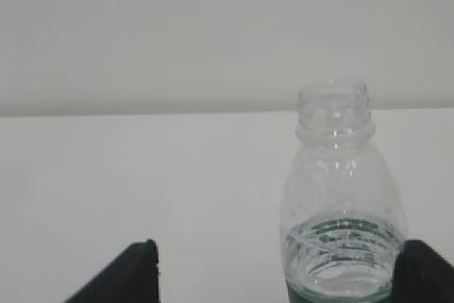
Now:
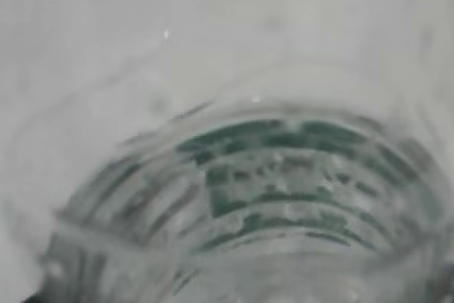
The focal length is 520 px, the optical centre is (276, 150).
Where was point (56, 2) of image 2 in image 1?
[191, 129]
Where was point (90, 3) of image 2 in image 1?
[213, 131]
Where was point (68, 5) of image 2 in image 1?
[199, 132]
